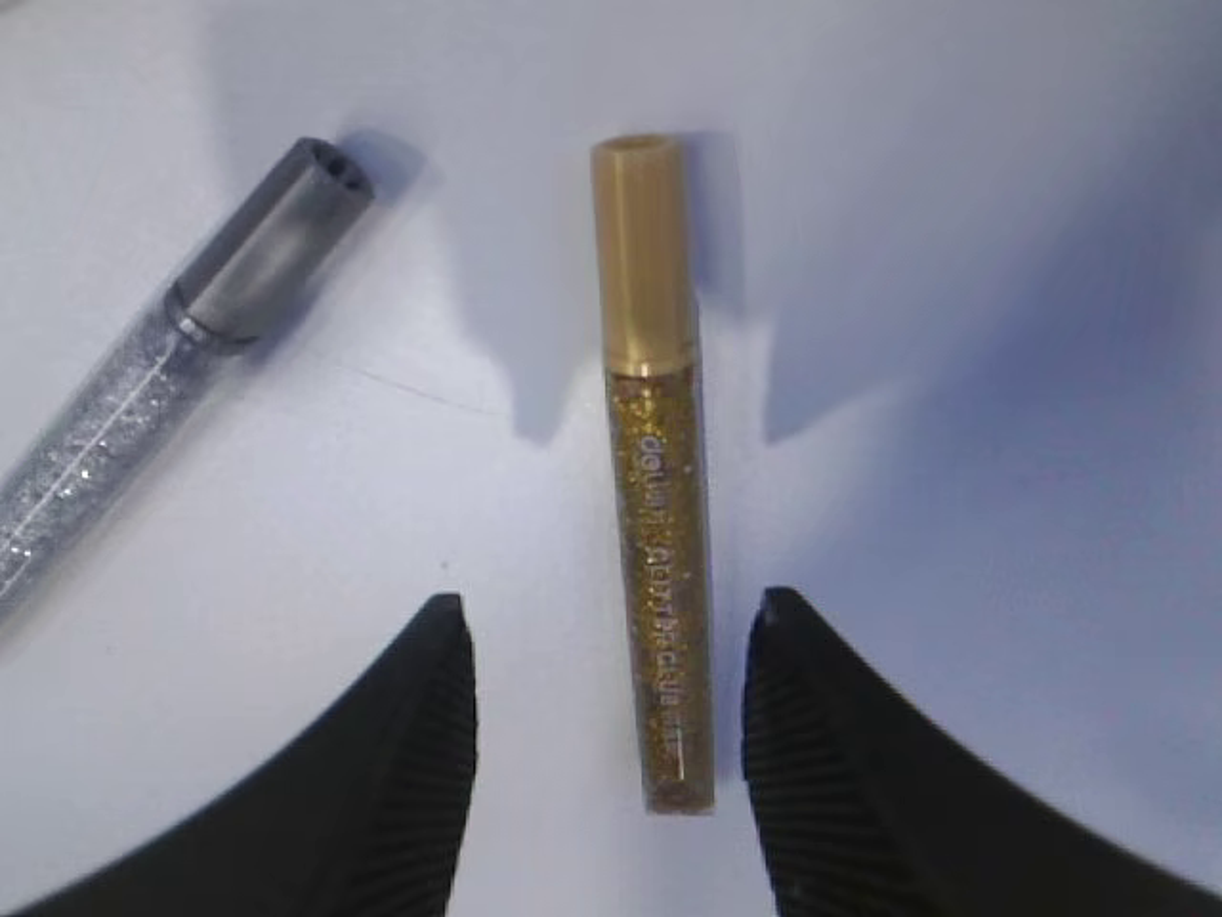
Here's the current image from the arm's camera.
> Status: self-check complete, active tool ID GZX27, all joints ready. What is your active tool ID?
My active tool ID is GZX27.
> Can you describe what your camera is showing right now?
I see a pale, smooth surface with a gold glitter tube lying between my two dark gripper fingers. To the left, a silver glitter tube with a grey cap lies at an angle, partly out of view. Shadows fall across the surface, and the right side has a bluish tint.
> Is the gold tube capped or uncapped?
The gold tube has its cap on.
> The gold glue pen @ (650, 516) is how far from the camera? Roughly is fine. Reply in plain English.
The estimated depth of the gold glue pen @ (650, 516) from the camera is 0.15 meters.
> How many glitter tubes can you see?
I can see two glitter tubes.
